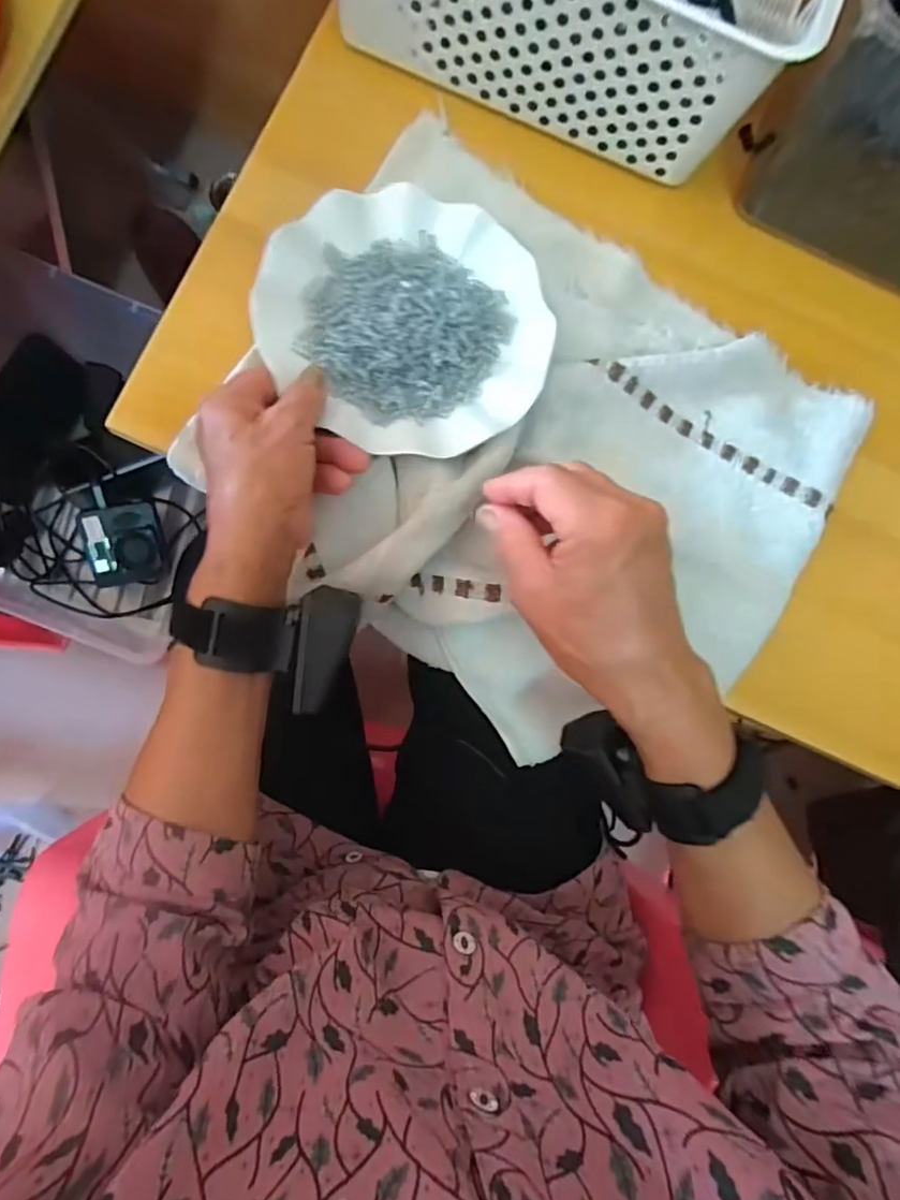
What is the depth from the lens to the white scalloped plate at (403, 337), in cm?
38.9
